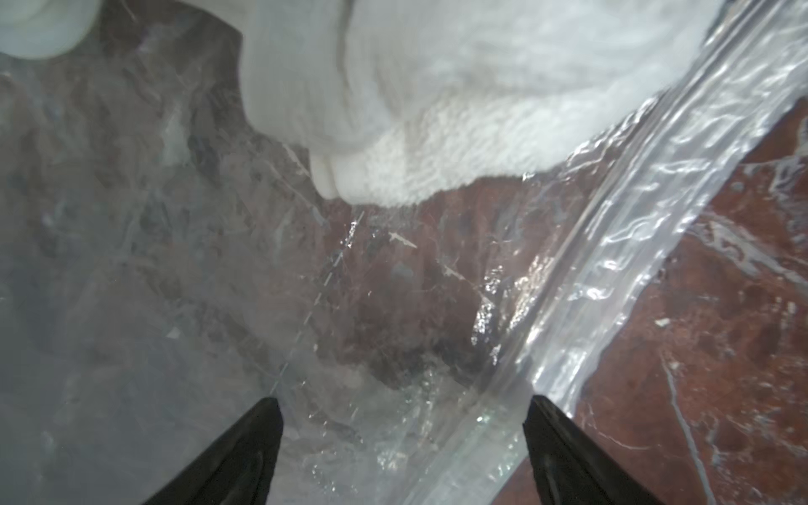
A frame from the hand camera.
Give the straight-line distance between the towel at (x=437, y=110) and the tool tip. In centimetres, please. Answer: 8.6 cm.
